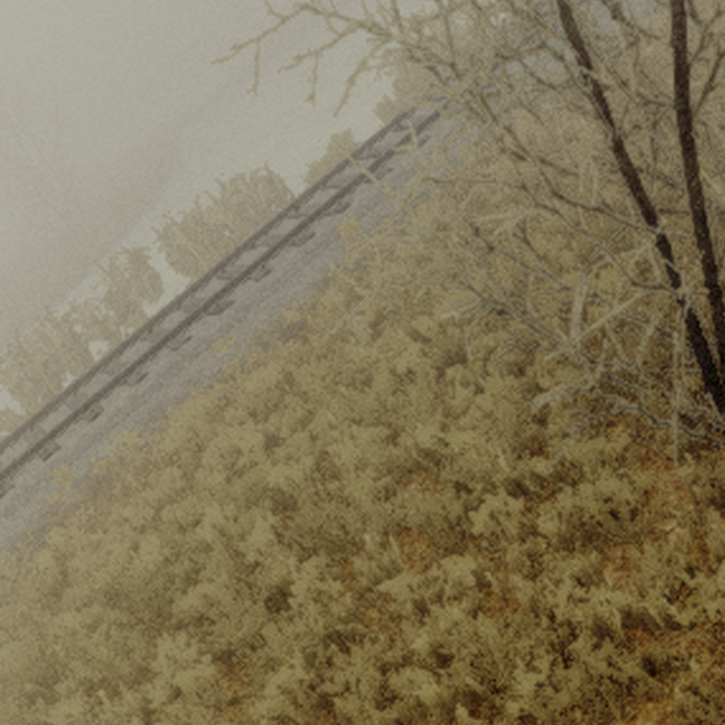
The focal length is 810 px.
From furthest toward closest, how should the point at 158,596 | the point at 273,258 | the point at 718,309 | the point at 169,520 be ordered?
the point at 273,258, the point at 169,520, the point at 158,596, the point at 718,309

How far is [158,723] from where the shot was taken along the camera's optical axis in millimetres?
6776

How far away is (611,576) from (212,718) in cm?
358

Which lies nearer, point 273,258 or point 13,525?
point 13,525

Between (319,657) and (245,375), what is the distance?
5724mm

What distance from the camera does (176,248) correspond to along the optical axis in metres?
19.2

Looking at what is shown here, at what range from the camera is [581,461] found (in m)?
7.04

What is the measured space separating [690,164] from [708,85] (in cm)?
50

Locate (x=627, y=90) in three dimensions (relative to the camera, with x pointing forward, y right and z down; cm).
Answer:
(560, 154, -165)

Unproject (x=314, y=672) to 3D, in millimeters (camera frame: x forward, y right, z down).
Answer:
(6587, -419, 2557)

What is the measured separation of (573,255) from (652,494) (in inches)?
167

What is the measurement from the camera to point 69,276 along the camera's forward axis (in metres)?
29.3

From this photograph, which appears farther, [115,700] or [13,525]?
[13,525]

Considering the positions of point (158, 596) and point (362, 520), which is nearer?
point (362, 520)

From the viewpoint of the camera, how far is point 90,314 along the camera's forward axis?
20083 mm

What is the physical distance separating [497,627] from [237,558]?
3282mm

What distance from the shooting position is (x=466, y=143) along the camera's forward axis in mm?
14209

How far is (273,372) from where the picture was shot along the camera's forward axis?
1150 cm

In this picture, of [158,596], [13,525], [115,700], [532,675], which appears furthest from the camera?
[13,525]

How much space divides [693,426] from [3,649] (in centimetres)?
773

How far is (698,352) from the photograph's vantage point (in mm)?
6946

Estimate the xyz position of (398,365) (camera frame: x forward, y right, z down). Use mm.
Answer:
(10062, 343, 55)
